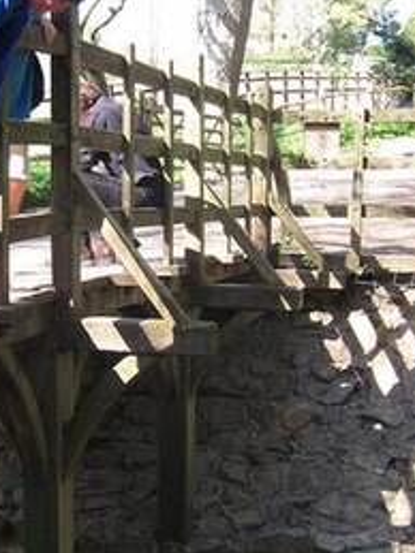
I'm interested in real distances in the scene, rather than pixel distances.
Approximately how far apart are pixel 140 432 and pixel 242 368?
3.28 feet

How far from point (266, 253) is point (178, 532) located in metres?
2.38

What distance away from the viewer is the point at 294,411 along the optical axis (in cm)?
975

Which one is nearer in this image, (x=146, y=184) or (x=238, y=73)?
(x=146, y=184)

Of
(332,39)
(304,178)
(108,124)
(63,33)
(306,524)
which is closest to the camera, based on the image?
(63,33)

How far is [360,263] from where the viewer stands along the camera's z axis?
33.0 feet

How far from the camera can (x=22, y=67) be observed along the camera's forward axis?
5067 millimetres

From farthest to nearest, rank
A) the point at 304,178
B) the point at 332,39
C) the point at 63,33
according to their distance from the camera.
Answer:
the point at 332,39, the point at 304,178, the point at 63,33

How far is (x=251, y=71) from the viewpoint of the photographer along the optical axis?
39694 millimetres

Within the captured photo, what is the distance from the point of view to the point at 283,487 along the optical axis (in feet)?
31.1

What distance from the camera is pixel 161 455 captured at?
9.21 m

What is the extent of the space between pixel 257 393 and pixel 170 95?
332 cm

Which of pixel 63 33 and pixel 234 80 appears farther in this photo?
pixel 234 80

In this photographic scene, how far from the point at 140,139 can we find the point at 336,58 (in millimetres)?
36654

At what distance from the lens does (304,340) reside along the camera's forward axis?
10017 millimetres

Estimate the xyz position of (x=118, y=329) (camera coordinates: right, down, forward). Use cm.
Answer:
(-43, 26, 578)

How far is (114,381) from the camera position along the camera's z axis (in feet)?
19.9

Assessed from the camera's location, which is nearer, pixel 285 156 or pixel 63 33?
pixel 63 33

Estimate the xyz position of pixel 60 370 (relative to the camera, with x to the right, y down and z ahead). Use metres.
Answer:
(-0.72, 0.46, 5.93)

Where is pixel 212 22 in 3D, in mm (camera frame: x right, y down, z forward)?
(77, -3968, 19001)

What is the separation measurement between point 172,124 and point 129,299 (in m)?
1.19

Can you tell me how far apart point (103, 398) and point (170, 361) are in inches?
109

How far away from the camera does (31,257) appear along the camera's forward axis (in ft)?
27.3
